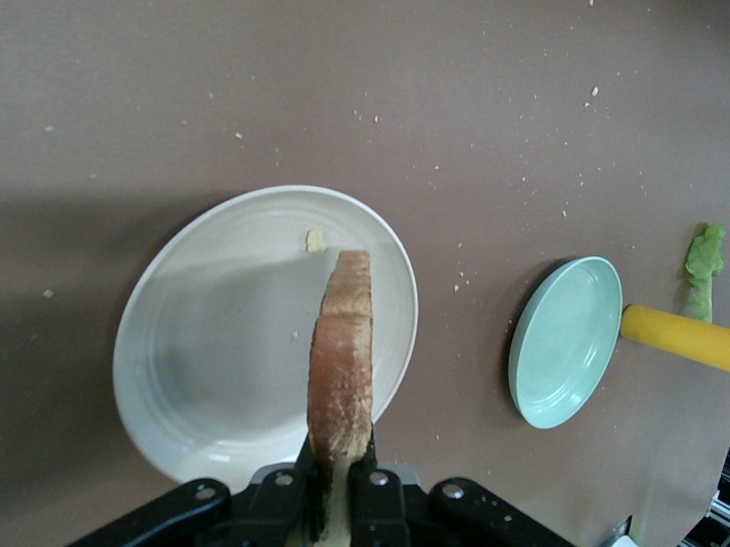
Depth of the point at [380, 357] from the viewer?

About 33.6 centimeters

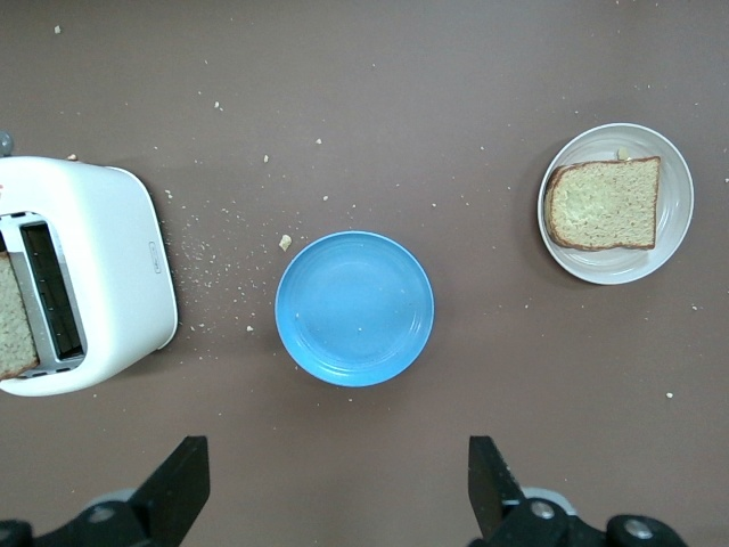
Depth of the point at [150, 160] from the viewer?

About 54.2 centimeters

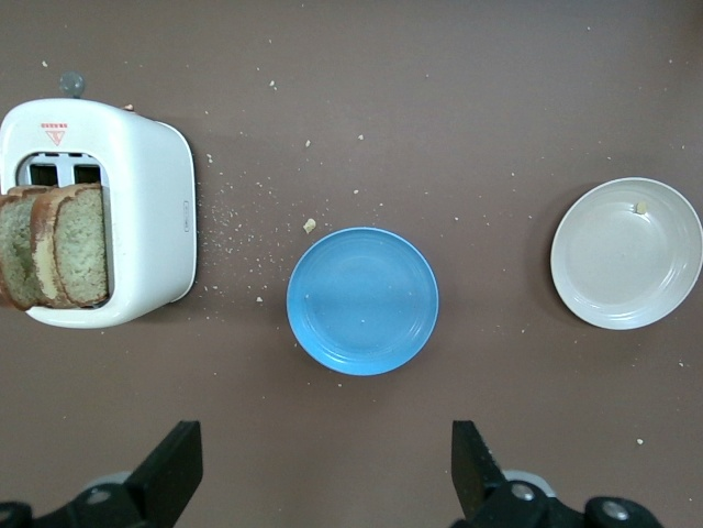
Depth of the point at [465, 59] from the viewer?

About 53.4 centimeters

